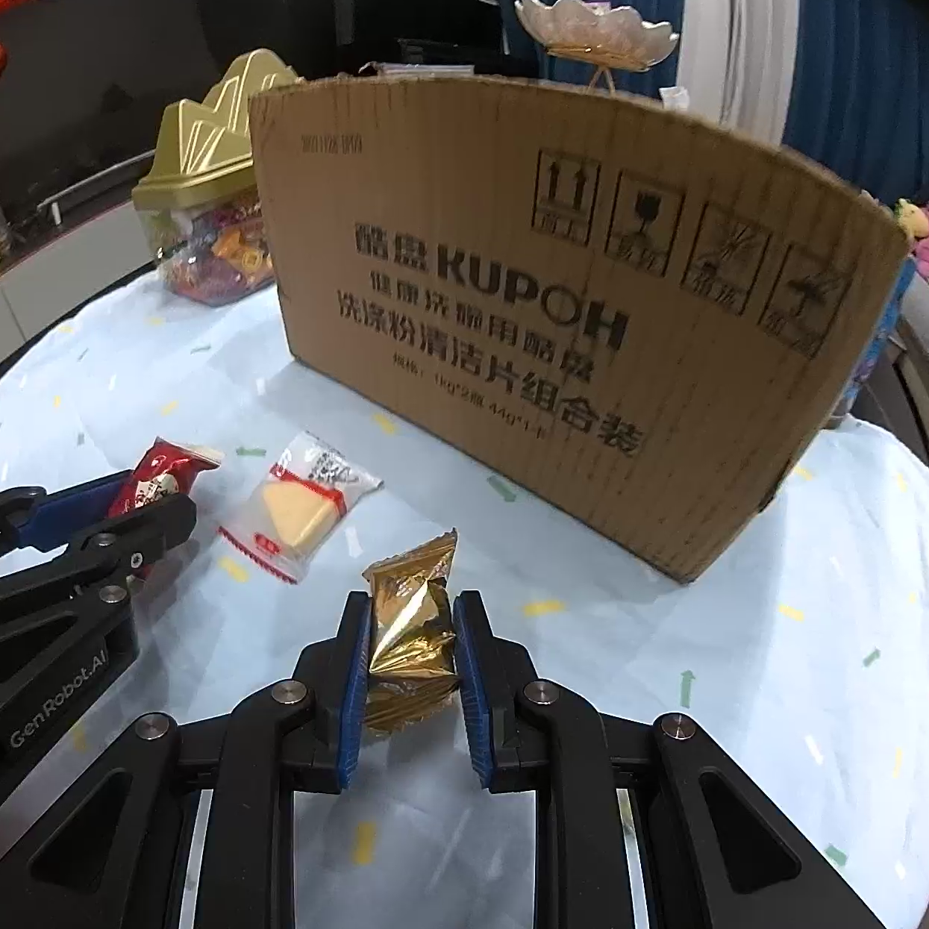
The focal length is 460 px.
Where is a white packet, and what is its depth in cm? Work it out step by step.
Pixel: (308, 490)
Edges: (254, 561), (342, 456)
Size in the image = sqrt((342 - 254)^2 + (561 - 456)^2) = 137 px
Actual size: about 5.7 cm
Distance from the camera = focal length * actual size / size in the image = 460 * 5.7 / 137 = 19.1 cm
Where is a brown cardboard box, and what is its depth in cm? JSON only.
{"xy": [627, 302], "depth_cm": 10.6}
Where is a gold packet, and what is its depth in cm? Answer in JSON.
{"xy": [412, 665], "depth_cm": 10.1}
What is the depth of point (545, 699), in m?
0.073
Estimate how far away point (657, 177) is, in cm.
7.7
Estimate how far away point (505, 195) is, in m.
0.107
